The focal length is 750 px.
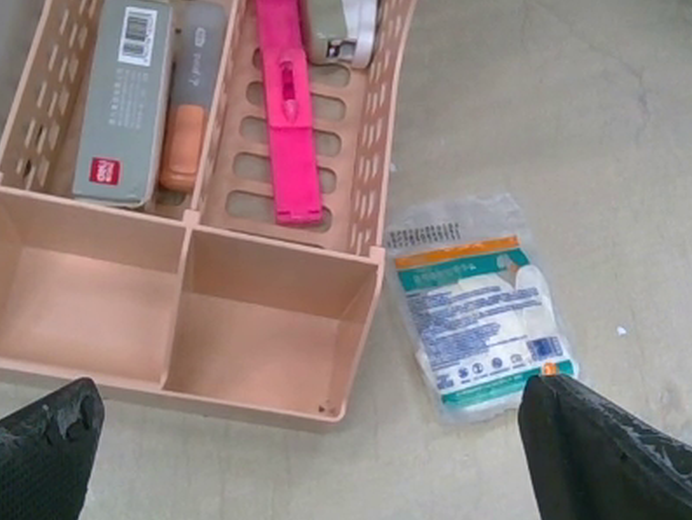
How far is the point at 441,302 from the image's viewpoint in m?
0.410

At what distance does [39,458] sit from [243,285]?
248mm

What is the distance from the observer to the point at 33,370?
32.3cm

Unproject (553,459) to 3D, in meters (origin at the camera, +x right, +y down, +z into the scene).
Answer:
(0.038, 0.036, 0.135)

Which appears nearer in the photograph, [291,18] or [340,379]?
[340,379]

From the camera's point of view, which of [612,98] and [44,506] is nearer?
[44,506]

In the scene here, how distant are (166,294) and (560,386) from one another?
9.97 inches

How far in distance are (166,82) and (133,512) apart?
205 millimetres

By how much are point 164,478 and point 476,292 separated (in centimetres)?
19.0

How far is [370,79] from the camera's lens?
43.5 cm

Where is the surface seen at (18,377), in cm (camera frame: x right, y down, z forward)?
(-14.6, 5.3, 33.7)

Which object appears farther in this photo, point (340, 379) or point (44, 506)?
point (340, 379)

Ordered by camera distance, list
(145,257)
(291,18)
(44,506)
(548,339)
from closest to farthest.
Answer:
(44,506)
(145,257)
(548,339)
(291,18)

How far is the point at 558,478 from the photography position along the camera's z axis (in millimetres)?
134

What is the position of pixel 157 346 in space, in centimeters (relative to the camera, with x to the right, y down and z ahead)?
(-8.7, 4.0, 35.1)

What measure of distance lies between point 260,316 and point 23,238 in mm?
119

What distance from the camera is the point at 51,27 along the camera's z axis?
1.116 ft

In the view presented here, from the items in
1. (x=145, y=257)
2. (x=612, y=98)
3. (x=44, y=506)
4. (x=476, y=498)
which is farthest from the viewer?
(x=612, y=98)

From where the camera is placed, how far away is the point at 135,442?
14.21 inches

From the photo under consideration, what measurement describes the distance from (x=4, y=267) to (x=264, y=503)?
0.162m

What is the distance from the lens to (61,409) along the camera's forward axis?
0.131m

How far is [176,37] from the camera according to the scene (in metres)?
0.424

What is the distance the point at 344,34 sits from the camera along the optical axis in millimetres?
425
